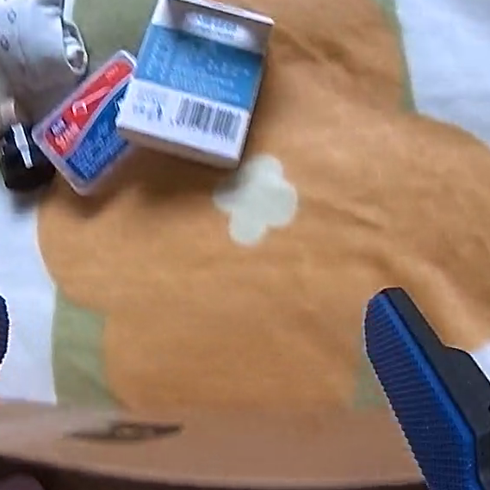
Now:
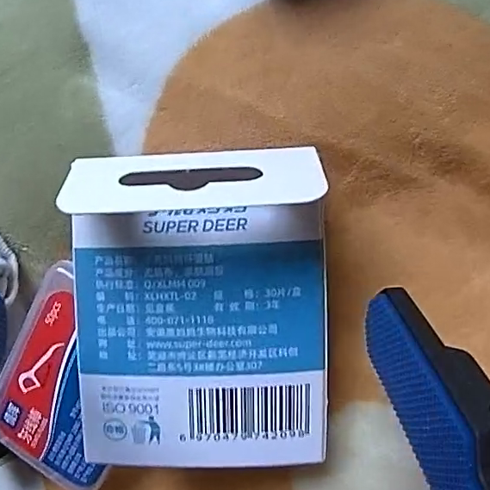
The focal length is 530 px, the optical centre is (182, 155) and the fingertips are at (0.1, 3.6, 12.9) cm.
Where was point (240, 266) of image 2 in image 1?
[225, 52]
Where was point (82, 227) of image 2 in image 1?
[158, 14]
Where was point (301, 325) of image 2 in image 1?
[244, 88]
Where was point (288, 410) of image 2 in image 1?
[227, 125]
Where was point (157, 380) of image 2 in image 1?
[169, 90]
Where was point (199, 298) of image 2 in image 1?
[201, 60]
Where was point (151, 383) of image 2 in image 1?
[166, 91]
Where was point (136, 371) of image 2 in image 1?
[161, 83]
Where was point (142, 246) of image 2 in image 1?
[183, 30]
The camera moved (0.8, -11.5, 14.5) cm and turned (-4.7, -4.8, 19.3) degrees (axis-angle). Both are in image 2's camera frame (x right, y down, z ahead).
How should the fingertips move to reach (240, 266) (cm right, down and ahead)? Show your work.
Same point in image 1: (225, 52)
Lens distortion: small
Corrected for the turn = (225, 52) rotated by (4.7, 4.8, -19.3) degrees = (226, -10)
Disparity in y = -10 - 266 = -276 px
Pixels from centre = -10 - 155 = -165 px
Depth = (focal length · move down - pixels from centre · move ahead) / disparity = (530 · (-11.5) - (-165) · 14.5) / (-276) = (-6095 - (-2392.5)) / (-276) = -3702.5 / (-276) = 13.4 cm
Right of the camera = (x - centre x) · depth / focal length = (240 - 182) · 13.4 / 530 = 1.5 cm
Down from the camera = (y - centre y) · depth / focal length = (266 - 155) · 13.4 / 530 = 2.8 cm
From the fingertips = (right, down, depth) - fingertips = (1.5, 2.8, 13.4) - (0.1, 3.6, 12.9) = (1.4, -0.8, 0.5) cm
Between the fingers? maybe
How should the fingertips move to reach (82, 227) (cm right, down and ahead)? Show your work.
Same point in image 1: (158, 14)
Lens distortion: small
Corrected for the turn = (158, 14) rotated by (4.7, 4.8, -19.3) degrees = (148, -23)
Disparity in y = -23 - 227 = -250 px
Pixels from centre = -23 - 155 = -178 px
Depth = (focal length · move down - pixels from centre · move ahead) / disparity = (530 · (-11.5) - (-178) · 14.5) / (-250) = (-6095 - (-2581)) / (-250) = -3514 / (-250) = 14.1 cm
Right of the camera = (x - centre x) · depth / focal length = (82 - 182) · 14.1 / 530 = -2.7 cm
Down from the camera = (y - centre y) · depth / focal length = (227 - 155) · 14.1 / 530 = 1.9 cm
From the fingertips = (right, down, depth) - fingertips = (-2.7, 1.9, 14.1) - (0.1, 3.6, 12.9) = (-2.8, -1.7, 1.2) cm
Between the fingers? no
